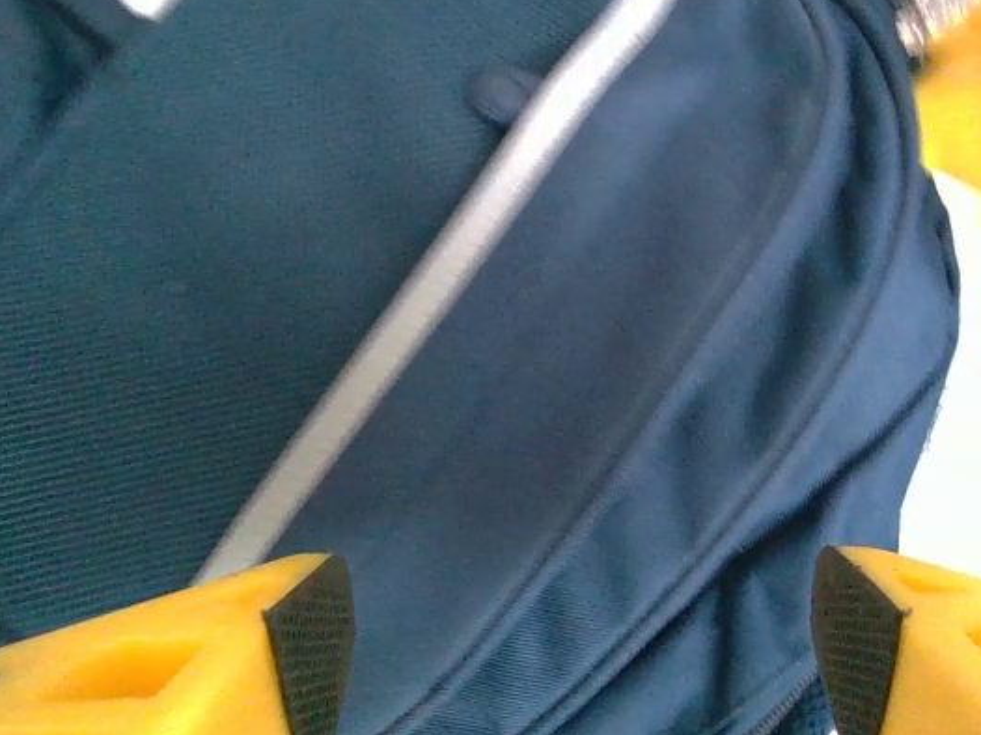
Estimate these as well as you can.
how far left-right is the navy fabric at x=672, y=396 relative to the hand
(in mm) Tell me briefly.
Answer: Roughly 21 mm to the right for the navy fabric at x=672, y=396.
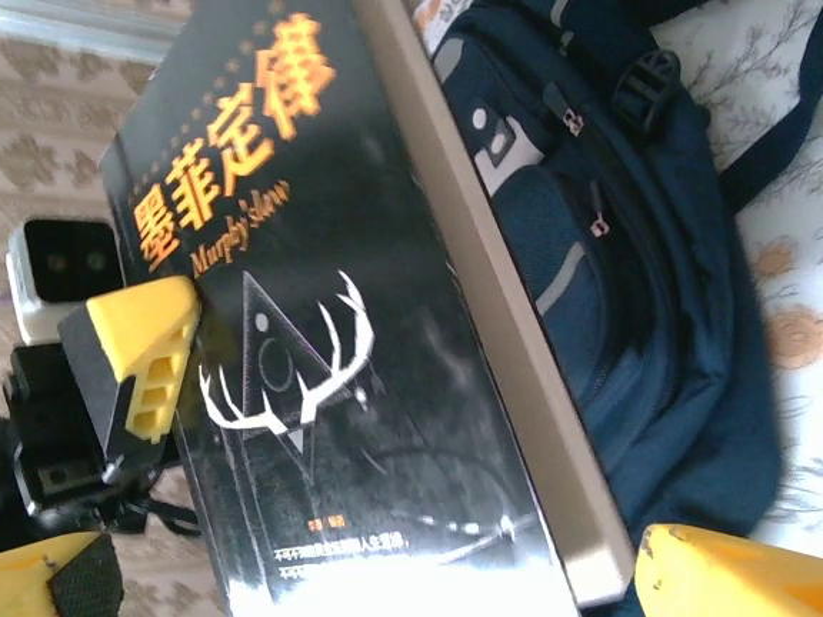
how far left-right is the bag at x=583, y=129 relative to the hand
(in mm) Tell me briefly.
Answer: Roughly 123 mm to the right for the bag at x=583, y=129.
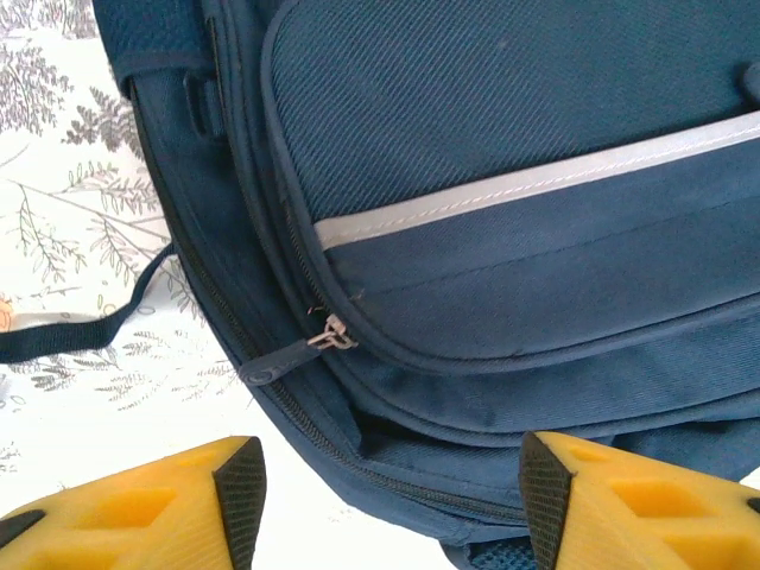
how far left-right is the navy strap at x=21, y=344 relative to the hand
(in mm) Tell me briefly.
Answer: Roughly 162 mm to the left for the navy strap at x=21, y=344.
